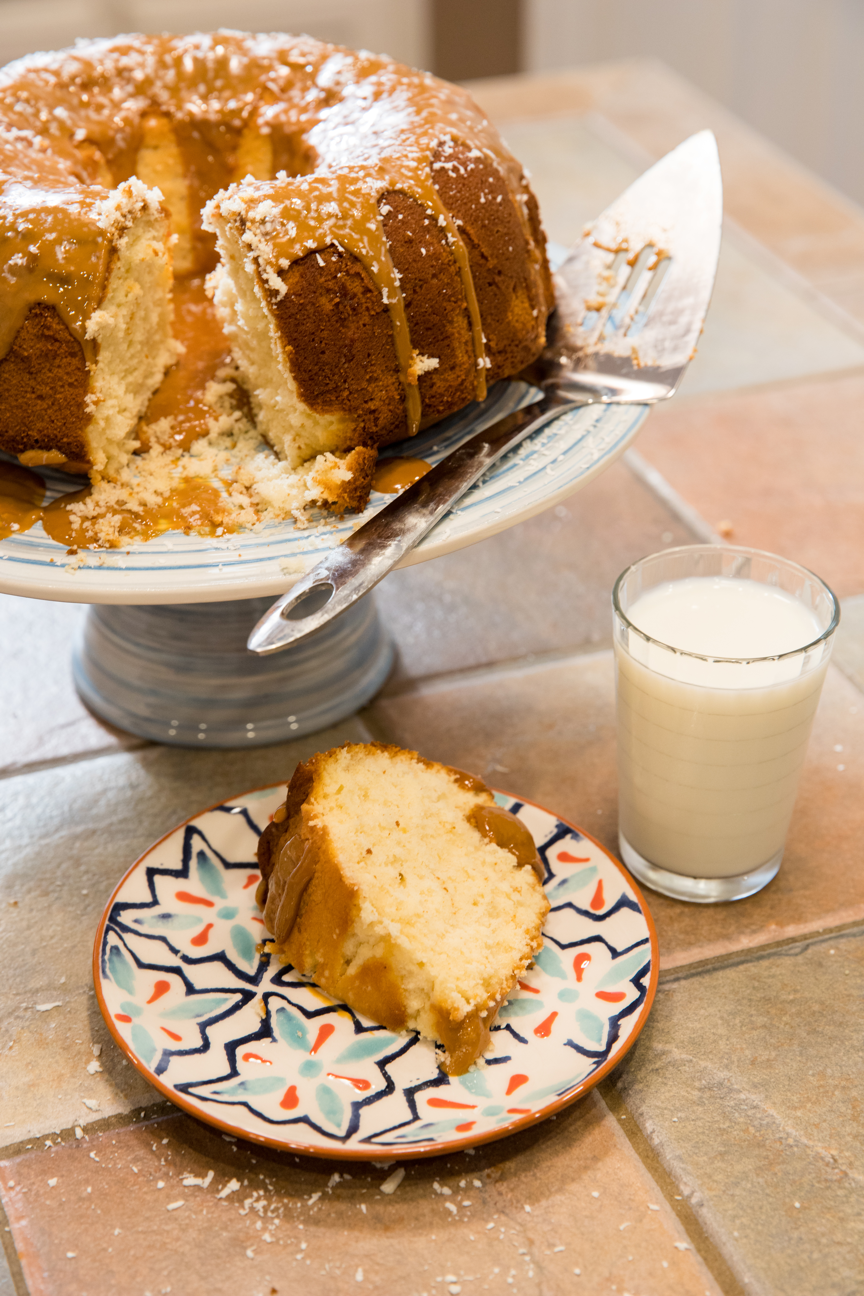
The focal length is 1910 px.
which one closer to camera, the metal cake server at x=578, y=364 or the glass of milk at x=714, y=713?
The glass of milk.
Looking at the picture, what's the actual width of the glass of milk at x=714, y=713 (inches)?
2.5 inches.
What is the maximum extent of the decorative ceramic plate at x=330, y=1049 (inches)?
6.5 inches.
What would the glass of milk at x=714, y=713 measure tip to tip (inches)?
4.6 inches.
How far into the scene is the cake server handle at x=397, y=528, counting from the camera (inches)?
24.5 inches.
